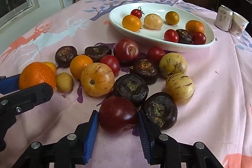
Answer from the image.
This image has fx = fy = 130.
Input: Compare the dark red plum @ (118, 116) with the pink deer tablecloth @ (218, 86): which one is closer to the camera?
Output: The dark red plum.
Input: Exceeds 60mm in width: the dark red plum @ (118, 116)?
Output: No.
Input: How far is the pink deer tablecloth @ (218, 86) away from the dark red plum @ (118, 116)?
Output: Approximately 17.9cm.
